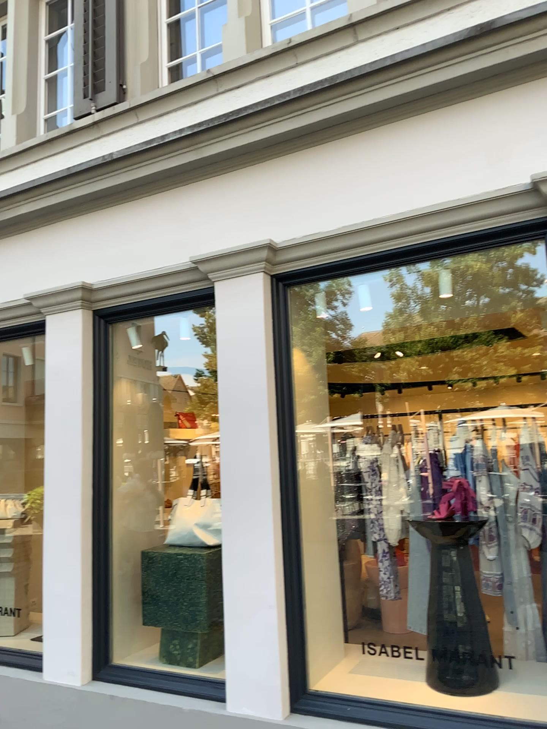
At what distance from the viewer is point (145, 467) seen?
13.1 feet

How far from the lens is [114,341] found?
3.94 metres

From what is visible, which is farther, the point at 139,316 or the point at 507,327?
the point at 139,316

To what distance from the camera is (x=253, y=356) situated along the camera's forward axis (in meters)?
3.13

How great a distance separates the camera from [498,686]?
2.89 m

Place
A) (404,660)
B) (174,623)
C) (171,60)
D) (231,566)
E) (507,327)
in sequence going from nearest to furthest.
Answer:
(231,566)
(404,660)
(507,327)
(174,623)
(171,60)

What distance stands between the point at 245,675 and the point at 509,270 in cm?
262

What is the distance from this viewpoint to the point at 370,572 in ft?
12.4

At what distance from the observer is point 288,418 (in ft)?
10.5

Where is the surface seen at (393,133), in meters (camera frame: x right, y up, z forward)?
(0.57, 1.10, 2.92)

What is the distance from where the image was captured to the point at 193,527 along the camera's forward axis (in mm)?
3688

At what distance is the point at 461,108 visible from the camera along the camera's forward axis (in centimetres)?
277

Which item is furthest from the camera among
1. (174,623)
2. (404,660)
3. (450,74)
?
(174,623)

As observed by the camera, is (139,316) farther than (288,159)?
Yes

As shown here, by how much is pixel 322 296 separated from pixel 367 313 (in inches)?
12.7

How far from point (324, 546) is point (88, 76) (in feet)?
10.9

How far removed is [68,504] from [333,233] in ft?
7.17

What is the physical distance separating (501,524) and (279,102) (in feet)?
8.67

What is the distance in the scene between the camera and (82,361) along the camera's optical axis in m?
3.70

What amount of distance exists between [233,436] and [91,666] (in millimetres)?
1648

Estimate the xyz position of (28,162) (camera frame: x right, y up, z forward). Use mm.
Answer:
(-1652, 1344, 4074)

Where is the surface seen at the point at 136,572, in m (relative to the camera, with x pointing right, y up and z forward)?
(-0.88, -1.34, 3.88)

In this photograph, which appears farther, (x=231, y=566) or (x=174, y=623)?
(x=174, y=623)
